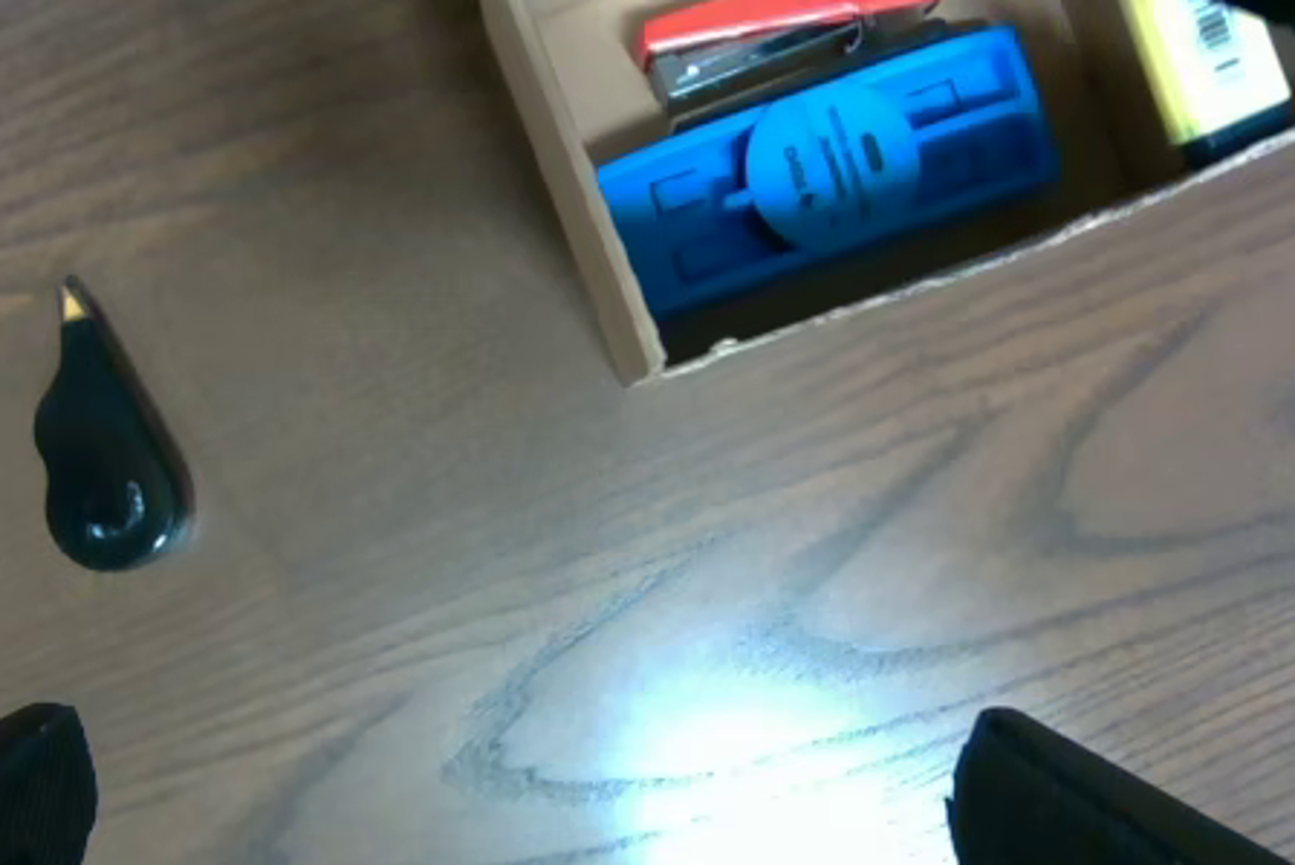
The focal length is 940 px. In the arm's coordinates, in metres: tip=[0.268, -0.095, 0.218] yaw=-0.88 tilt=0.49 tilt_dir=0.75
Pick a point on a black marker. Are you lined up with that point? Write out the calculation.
Black marker: pixel (117, 501)
Going straight down, the gripper lands at: (531, 547)
Gap right in the picture: about -0.137 m
Gap up in the picture: about 0.015 m
Picture right, in the arm's axes = (cos(yaw), sin(yaw)) = (cos(-0.88), sin(-0.88)) = (0.637, -0.771)
Picture up, in the arm's axes = (-sin(yaw), cos(yaw)) = (0.771, 0.637)
Move = gap right * picture right + gap up * picture up = -0.137 * (0.637, -0.771) + 0.015 * (0.771, 0.637) = (-0.076, 0.115) m
New position = tip + move = (0.268, -0.095) + (-0.076, 0.115) = (0.192, 0.020) m
Length of the move = sqrt((-0.076)^2 + 0.115^2) = 0.138 m
Lined up (within 0.02 m)? 0.138 >= 0.02, so no
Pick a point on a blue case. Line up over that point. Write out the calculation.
Blue case: pixel (900, 146)
Going straight down, the gripper lands at: (531, 547)
Gap right in the picture: about 0.114 m
Gap up in the picture: about 0.129 m
Picture right, in the arm's axes = (cos(yaw), sin(yaw)) = (cos(-0.88), sin(-0.88)) = (0.637, -0.771)
Picture up, in the arm's axes = (-sin(yaw), cos(yaw)) = (0.771, 0.637)
Move = gap right * picture right + gap up * picture up = 0.114 * (0.637, -0.771) + 0.129 * (0.771, 0.637) = (0.172, -0.006) m
New position = tip + move = (0.268, -0.095) + (0.172, -0.006) = (0.440, -0.101) m
Length of the move = sqrt(0.172^2 + (-0.006)^2) = 0.172 m
Already lined up (within 0.02 m)? 0.172 >= 0.02, so no
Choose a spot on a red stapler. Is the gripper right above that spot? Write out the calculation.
Red stapler: pixel (747, 39)
Going straight down, the gripper lands at: (531, 547)
Gap right in the picture: about 0.069 m
Gap up in the picture: about 0.166 m
Picture right, in the arm's axes = (cos(yaw), sin(yaw)) = (cos(-0.88), sin(-0.88)) = (0.637, -0.771)
Picture up, in the arm's axes = (-sin(yaw), cos(yaw)) = (0.771, 0.637)
Move = gap right * picture right + gap up * picture up = 0.069 * (0.637, -0.771) + 0.166 * (0.771, 0.637) = (0.172, 0.053) m
New position = tip + move = (0.268, -0.095) + (0.172, 0.053) = (0.440, -0.042) m
Length of the move = sqrt(0.172^2 + 0.053^2) = 0.180 m
Lined up (within 0.02 m)? 0.180 >= 0.02, so no
